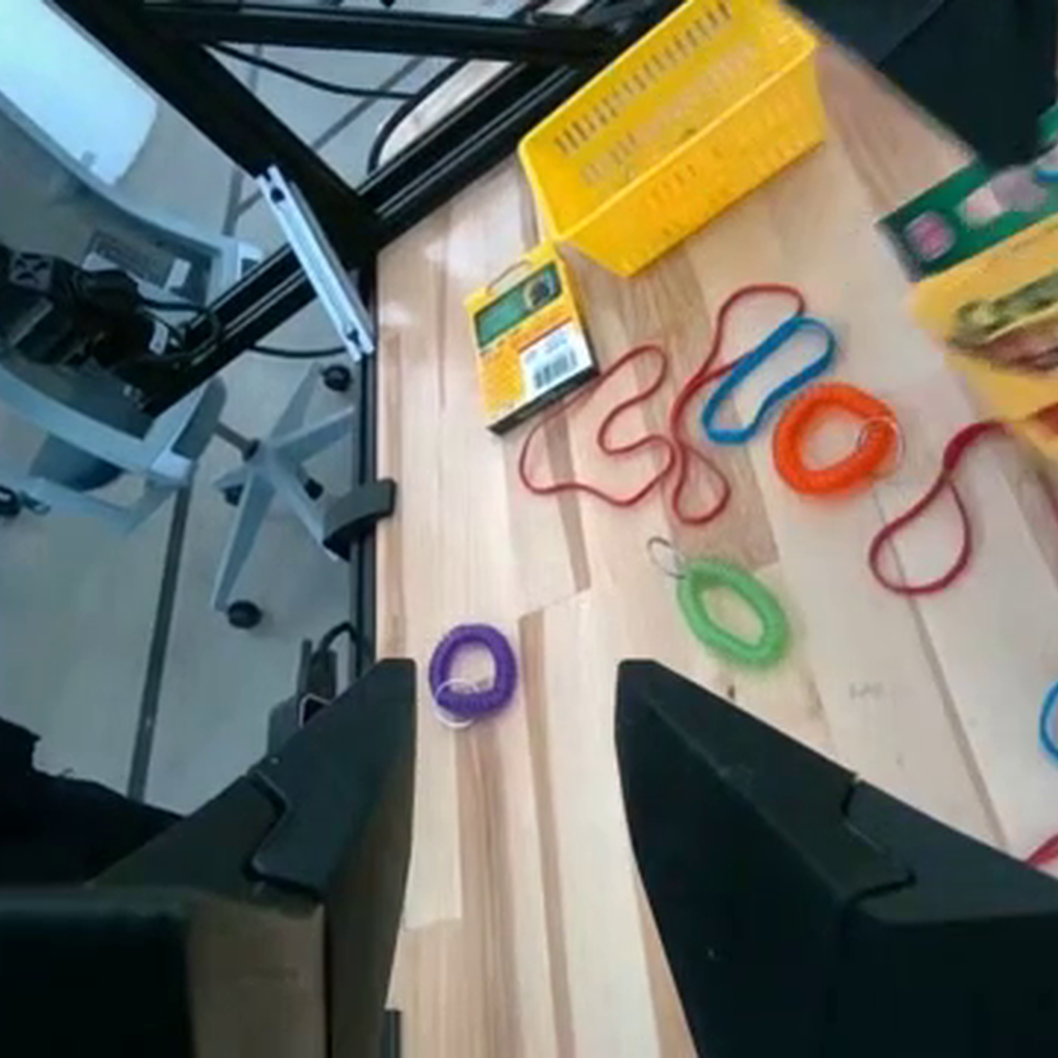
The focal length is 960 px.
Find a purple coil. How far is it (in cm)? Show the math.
Position in the image: (468, 703)
Edges: (473, 624), (473, 718)
Apparent size = 718 - 624 = 94 px
Actual size: about 5.0 cm
Depth = focal length * actual size / apparent size = 960 * 5.0 / 94 = 51.1 cm
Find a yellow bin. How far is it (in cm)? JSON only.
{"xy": [736, 133], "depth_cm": 47.0}
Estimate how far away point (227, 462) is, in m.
2.207
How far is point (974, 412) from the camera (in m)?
0.372
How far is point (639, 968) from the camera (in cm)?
36.1
